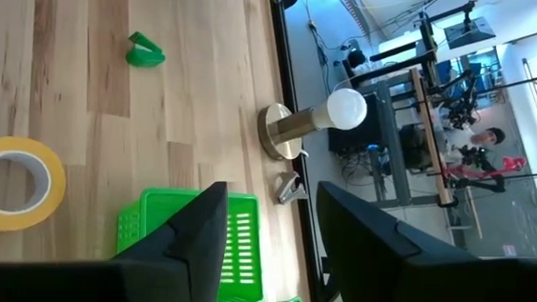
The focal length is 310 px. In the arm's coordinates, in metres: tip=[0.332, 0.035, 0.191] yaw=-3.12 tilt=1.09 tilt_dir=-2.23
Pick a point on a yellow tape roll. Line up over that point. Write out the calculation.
Yellow tape roll: at (3, 183)
Going straight down, the gripper lands at: (49, 232)
Gap right in the image ≈ -0.038 m
Gap up in the image ≈ 0.030 m
Image right, in the arm's axes = (cos(yaw), sin(yaw)) = (cos(-3.12), sin(-3.12)) = (-1.000, -0.022)
Image up, in the arm's axes = (-sin(yaw), cos(yaw)) = (0.022, -1.000)
Move = gap right × image right + gap up × image up = -0.038 × (-1.000, -0.022) + 0.030 × (0.022, -1.000) = (0.039, -0.029) m
Goal = tip + move = (0.332, 0.035) + (0.039, -0.029) = (0.371, 0.006) m
Distance to move = √(0.039² + (-0.029)²) = 0.049 m
Lined up before moving (within 0.02 m)? 0.049 ≥ 0.02, so no
